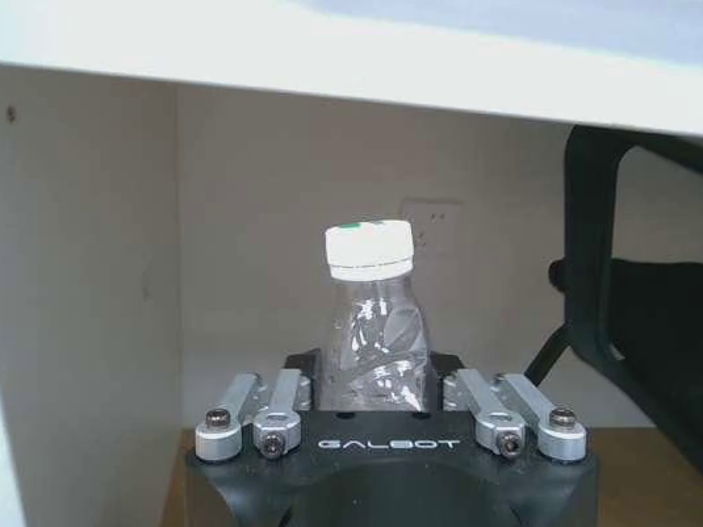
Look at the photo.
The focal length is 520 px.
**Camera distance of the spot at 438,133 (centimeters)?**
~67.4cm

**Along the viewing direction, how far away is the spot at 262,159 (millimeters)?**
~641mm

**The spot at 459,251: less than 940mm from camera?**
yes

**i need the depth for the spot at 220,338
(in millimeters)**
~721mm

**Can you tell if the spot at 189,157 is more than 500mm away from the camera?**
yes

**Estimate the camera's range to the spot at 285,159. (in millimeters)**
~647mm

